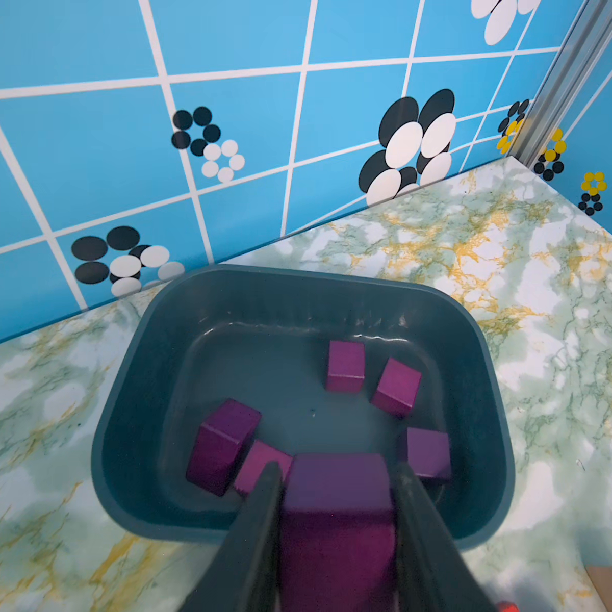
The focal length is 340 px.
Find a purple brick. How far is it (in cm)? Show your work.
Location: (228, 428)
Endpoints: (197, 434), (239, 454)
Size in pixels = sqrt((239 - 197)^2 + (454 - 434)^2) = 47 px
Physical size ≈ 3.1 cm
Depth = focal length * physical size / size in pixels = 340 * 3.1 / 47 = 22.4 cm
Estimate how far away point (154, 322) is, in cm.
23.6
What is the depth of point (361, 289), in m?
0.276
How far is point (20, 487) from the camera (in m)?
0.225
